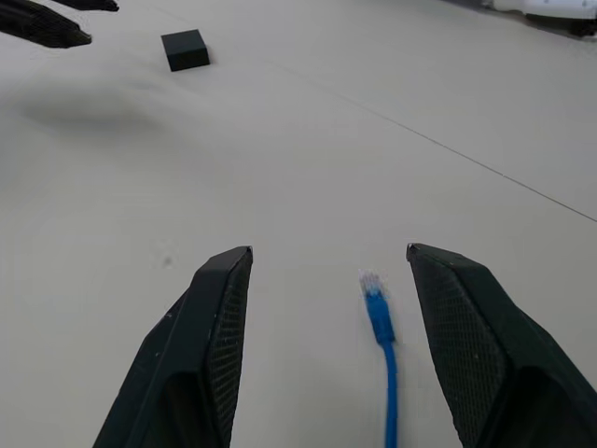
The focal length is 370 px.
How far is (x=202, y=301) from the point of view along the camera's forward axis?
6.9 cm

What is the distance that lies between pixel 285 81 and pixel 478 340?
1.220 feet

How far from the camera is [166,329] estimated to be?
0.07 m

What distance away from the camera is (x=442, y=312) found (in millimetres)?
79

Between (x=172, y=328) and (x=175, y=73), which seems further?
(x=175, y=73)

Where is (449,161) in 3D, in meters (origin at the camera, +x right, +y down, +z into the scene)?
(0.127, -0.051, 0.300)

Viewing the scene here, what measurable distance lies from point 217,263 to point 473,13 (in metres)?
0.58

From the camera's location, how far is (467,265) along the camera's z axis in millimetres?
76

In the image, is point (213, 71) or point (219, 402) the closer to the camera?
point (219, 402)

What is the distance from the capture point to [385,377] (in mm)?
173

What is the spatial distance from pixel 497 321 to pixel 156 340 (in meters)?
0.06

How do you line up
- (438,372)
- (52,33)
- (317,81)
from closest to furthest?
(438,372), (52,33), (317,81)

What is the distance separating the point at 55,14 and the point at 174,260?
0.21 meters

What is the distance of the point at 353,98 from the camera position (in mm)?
366

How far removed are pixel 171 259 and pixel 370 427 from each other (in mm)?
152

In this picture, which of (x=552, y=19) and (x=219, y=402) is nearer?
(x=219, y=402)

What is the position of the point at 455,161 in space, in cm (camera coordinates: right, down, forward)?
(13.3, -5.1, 30.0)

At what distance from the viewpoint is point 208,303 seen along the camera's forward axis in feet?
0.22

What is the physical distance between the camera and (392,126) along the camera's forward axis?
33.4cm

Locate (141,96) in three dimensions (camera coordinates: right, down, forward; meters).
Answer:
(-0.156, -0.130, 0.373)

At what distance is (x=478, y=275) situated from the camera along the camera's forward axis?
0.07m

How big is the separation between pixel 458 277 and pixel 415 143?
0.877ft

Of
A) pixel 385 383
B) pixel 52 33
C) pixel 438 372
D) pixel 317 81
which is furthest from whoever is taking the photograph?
pixel 317 81
